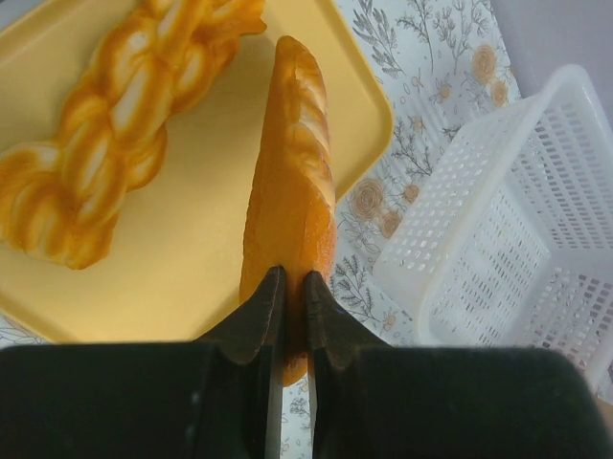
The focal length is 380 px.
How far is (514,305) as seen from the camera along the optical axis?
1.662 ft

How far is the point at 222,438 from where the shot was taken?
0.167 ft

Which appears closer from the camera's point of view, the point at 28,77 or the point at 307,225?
the point at 307,225

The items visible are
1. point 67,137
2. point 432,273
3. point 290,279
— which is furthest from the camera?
point 432,273

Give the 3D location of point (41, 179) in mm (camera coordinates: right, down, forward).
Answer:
(-144, -30, 209)

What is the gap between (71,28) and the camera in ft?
0.702

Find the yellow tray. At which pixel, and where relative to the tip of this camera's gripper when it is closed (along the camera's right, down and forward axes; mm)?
(206, 277), offset (-69, 16, 136)

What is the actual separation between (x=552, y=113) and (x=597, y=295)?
0.273m

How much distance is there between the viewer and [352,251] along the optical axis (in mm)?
355

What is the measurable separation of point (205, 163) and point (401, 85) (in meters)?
0.201

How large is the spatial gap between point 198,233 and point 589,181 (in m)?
0.399

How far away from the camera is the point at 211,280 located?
287mm

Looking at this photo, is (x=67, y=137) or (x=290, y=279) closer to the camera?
(x=290, y=279)

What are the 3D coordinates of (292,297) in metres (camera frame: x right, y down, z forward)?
(-0.002, 0.023, 0.134)

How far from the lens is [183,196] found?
266 millimetres

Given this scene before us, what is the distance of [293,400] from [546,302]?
0.375 metres

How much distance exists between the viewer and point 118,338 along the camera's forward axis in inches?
10.31

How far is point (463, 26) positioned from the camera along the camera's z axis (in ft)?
1.217
